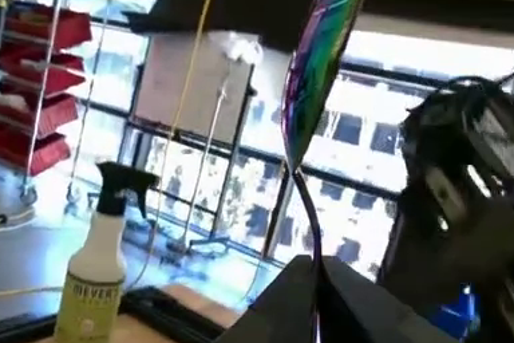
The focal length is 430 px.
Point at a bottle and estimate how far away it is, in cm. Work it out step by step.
Position in the image: (95, 278)
Opposite edges: (77, 253), (124, 267)
Apparent size = √((124 - 77)² + (267 - 253)²) = 49 px
True size ≈ 5.8 cm
Distance = focal length × true size / apparent size = 430 × 5.8 / 49 = 50.9 cm
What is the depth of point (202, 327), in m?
0.681
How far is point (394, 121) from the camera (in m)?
3.040
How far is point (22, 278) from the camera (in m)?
2.297
